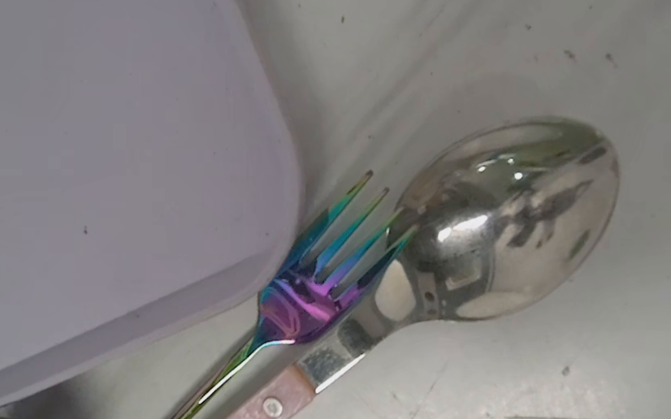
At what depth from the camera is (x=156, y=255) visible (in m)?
0.169

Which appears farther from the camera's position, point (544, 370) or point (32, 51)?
point (32, 51)

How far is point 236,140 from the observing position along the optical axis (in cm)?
15.8

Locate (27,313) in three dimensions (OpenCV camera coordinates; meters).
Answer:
(-0.100, 0.032, 0.184)

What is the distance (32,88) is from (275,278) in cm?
9.1

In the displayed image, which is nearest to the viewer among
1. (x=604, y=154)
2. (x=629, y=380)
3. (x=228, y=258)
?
(x=604, y=154)

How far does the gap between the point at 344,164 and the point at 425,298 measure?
4.1cm

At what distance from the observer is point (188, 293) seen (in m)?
0.168

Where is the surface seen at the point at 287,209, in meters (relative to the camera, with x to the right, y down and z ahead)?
(-0.013, 0.001, 0.153)

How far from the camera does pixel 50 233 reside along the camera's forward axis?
0.582ft

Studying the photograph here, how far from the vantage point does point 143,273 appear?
171 millimetres

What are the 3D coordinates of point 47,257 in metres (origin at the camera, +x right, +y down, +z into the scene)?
(-0.091, 0.015, 0.179)

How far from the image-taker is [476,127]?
141 millimetres

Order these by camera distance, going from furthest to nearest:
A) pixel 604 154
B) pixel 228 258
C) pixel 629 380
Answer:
pixel 228 258 > pixel 629 380 > pixel 604 154

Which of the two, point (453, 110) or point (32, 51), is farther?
point (32, 51)

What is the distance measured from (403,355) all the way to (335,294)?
26 mm

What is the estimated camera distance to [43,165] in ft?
0.574

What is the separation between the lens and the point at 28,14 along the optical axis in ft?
0.557

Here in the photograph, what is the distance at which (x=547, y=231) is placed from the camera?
120 millimetres

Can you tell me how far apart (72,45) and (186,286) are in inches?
2.87

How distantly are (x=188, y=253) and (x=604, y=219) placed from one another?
0.115m

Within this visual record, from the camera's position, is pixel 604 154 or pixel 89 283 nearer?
pixel 604 154

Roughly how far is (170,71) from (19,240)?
0.242ft
